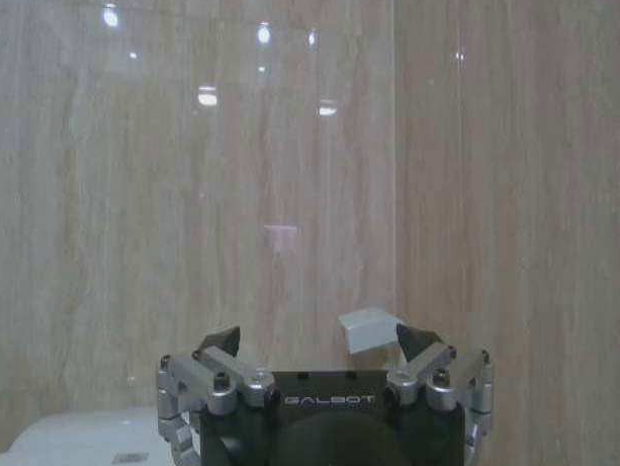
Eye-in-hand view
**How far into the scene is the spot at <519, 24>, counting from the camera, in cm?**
About 41.5cm

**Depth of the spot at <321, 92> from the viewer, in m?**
About 0.792m

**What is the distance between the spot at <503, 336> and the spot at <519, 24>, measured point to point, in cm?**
About 30.1cm

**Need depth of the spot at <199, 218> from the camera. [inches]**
About 27.9in

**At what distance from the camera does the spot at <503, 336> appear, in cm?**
About 42.7cm

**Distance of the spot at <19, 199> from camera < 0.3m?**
No

